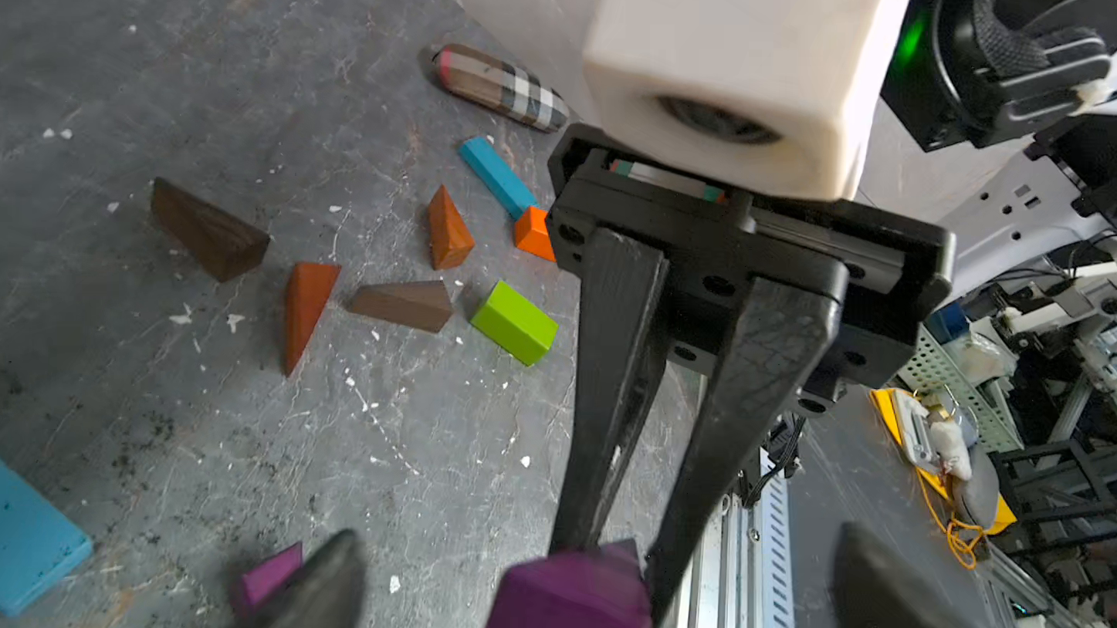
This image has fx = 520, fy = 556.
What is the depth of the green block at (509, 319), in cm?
40.0
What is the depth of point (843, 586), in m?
0.09
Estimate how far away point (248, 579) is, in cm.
22.3
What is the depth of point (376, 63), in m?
0.51
